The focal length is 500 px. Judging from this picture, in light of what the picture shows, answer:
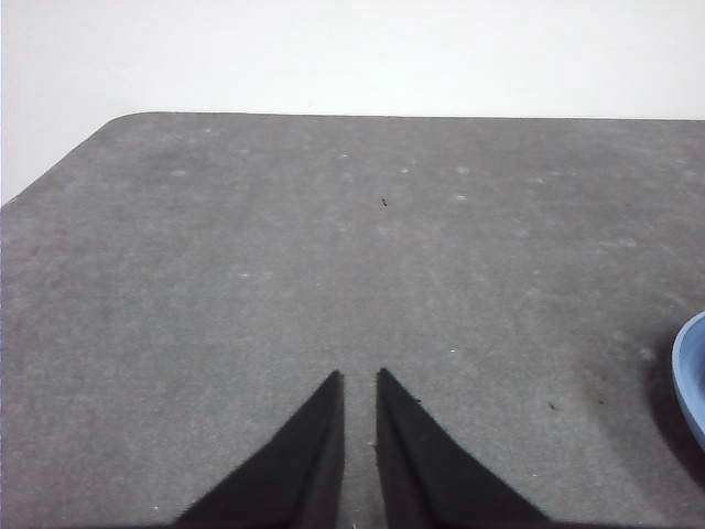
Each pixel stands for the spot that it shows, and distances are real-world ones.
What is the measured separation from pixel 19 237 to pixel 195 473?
30.2cm

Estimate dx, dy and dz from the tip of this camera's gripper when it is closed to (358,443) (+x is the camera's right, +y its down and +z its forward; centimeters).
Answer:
(-0.2, 6.0, 12.8)

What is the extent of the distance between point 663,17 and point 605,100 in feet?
0.403

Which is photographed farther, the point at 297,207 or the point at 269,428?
the point at 297,207

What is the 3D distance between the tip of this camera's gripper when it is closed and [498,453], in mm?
156

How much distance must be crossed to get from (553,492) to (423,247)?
0.223 m

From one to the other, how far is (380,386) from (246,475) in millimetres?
40

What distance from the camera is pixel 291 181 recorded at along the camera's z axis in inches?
20.83

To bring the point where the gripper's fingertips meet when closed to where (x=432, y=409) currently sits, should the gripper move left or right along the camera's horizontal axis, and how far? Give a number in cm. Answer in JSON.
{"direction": "right", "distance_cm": 3.8}

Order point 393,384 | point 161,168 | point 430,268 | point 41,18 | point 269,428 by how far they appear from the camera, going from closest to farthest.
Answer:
point 393,384 < point 269,428 < point 430,268 < point 161,168 < point 41,18

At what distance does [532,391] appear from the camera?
11.18 inches

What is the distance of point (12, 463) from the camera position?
238 mm

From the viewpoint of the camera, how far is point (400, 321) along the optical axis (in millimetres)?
335

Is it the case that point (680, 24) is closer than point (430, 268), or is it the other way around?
point (430, 268)

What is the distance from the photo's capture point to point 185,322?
330 mm

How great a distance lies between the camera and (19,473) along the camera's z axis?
23.4 centimetres

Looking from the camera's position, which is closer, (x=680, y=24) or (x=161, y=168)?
(x=161, y=168)

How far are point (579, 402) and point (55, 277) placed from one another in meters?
0.365

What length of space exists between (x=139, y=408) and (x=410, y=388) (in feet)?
0.483

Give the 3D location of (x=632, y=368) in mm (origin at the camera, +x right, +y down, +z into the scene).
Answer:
(163, 62, 301)

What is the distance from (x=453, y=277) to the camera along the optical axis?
380mm

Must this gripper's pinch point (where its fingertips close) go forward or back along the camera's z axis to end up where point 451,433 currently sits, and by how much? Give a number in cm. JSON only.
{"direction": "forward", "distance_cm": 13.5}

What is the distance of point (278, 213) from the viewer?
1.529ft

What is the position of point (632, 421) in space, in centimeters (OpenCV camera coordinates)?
(14.5, 8.3, 26.8)

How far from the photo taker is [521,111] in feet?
2.413

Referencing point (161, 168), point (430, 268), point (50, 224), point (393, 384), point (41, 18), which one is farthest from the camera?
point (41, 18)

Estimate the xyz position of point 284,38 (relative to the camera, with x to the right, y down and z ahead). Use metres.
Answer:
(-0.102, -0.305, 0.674)
